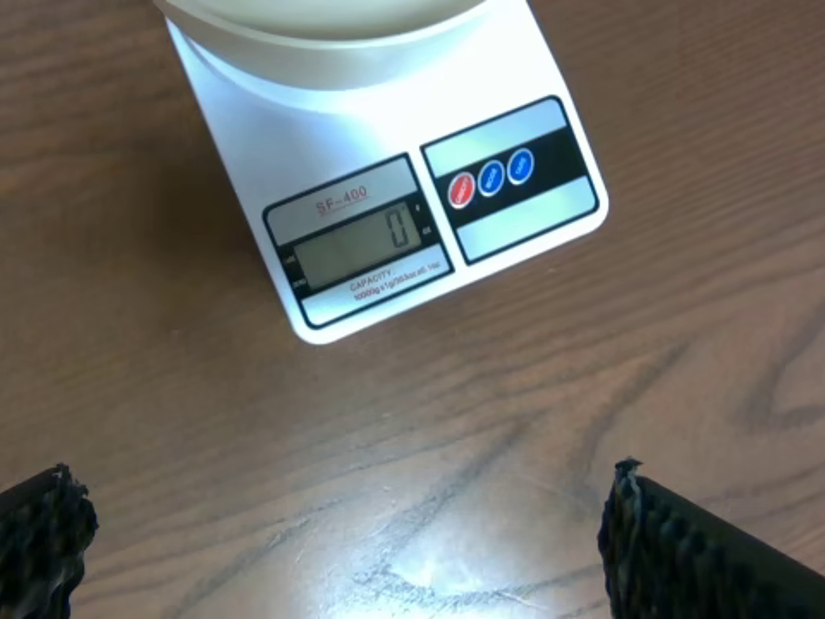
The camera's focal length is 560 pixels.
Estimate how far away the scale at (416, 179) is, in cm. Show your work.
Actual size ≈ 14.9 cm
Edge pixels: (236, 188), (552, 58)
Size in pixels = √((552 − 236)² + (188 − 58)²) = 342 px
Depth = focal length × actual size / size in pixels = 560 × 14.9 / 342 = 24.4 cm
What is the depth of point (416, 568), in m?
0.240
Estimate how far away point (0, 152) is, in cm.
24.8
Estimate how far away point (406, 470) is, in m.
0.244
